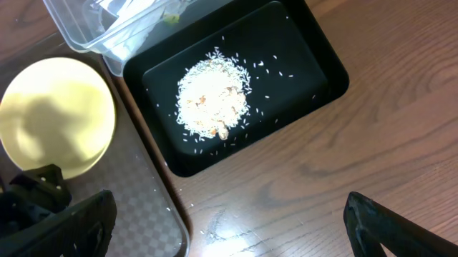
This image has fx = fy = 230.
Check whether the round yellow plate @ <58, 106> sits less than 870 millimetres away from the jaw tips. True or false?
true
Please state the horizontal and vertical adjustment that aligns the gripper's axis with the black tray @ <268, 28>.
right by 60 millimetres / up by 62 millimetres
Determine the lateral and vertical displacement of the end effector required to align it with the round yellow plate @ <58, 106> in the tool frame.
left by 273 millimetres / down by 51 millimetres
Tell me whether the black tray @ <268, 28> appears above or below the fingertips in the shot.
above
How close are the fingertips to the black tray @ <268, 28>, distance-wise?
roughly 322 millimetres
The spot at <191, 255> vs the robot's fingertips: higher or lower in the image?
lower
